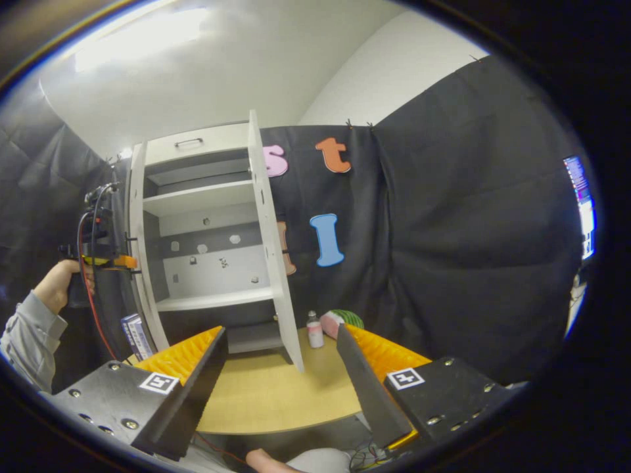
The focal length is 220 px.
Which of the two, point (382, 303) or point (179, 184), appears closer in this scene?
point (179, 184)

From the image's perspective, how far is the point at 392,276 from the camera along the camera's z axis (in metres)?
1.25

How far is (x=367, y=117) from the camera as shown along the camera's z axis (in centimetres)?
139.8

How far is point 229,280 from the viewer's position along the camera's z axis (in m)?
0.94

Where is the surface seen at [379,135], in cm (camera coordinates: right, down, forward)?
(46.5, -77.5, 124.7)

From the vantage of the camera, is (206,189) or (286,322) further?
(206,189)

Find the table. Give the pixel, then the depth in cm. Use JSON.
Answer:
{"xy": [265, 394], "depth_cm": 51.5}

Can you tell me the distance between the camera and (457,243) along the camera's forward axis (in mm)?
843

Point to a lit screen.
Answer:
[581,203]

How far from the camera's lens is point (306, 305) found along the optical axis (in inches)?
44.32

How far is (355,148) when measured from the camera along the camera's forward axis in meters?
1.25

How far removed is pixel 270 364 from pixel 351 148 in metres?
1.43

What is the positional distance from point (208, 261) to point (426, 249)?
1.12 meters

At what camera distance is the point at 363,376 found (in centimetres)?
9.2

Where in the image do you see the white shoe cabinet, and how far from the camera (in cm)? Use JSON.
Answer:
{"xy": [200, 190], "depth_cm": 68.5}

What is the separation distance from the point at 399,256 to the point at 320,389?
92.4 centimetres

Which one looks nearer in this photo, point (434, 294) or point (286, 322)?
point (286, 322)

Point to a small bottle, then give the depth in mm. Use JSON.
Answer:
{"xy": [314, 332], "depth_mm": 868}

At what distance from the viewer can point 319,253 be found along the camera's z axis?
1151 mm

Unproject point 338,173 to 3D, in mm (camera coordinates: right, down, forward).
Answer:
(151, -427, 1224)

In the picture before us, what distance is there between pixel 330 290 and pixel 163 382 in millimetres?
1143
